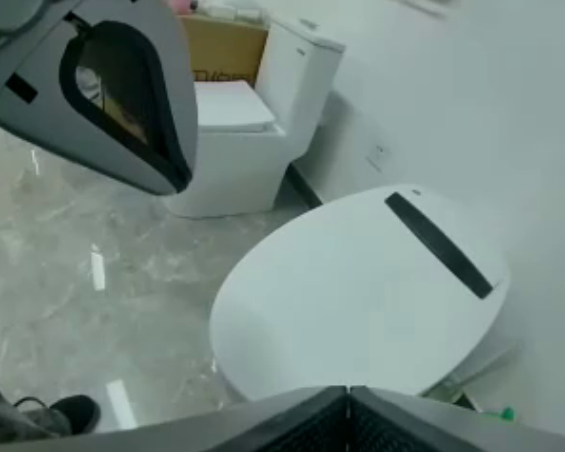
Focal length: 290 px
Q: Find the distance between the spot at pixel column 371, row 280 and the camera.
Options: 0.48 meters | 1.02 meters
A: 0.48 meters
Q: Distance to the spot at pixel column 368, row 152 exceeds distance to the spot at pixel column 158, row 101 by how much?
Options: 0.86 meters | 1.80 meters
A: 0.86 meters
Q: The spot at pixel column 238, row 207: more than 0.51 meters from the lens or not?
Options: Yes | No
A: Yes
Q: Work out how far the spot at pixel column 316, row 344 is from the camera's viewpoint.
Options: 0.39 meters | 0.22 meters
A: 0.39 meters
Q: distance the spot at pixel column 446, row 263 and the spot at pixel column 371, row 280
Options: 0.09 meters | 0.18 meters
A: 0.18 meters
